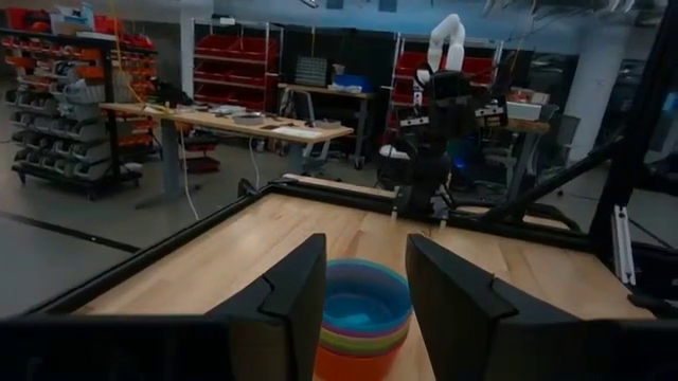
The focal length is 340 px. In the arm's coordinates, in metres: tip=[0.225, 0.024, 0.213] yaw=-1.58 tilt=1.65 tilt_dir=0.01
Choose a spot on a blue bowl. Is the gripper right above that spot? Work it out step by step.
Blue bowl: pixel (363, 305)
Going straight down, the gripper lands: below the picture
Offset right in the picture ≈ 0.037 m
Offset up in the picture ≈ 0.244 m
Picture right, in the arm's axes = (cos(yaw), sin(yaw)) = (cos(-1.58), sin(-1.58)) = (-0.009, -1.000)
Picture up, in the arm's axes = (-sin(yaw), cos(yaw)) = (1.000, -0.009)
Move = offset right · picture right + offset up · picture up = 0.037 · (-0.009, -1.000) + 0.244 · (1.000, -0.009) = (0.244, -0.039) m
Target = tip + move = (0.225, 0.024) + (0.244, -0.039) = (0.469, -0.015) m
Distance to move = √(0.244² + (-0.039)²) = 0.247 m
Lined up (within 0.02 m)? 0.247 ≥ 0.02, so no
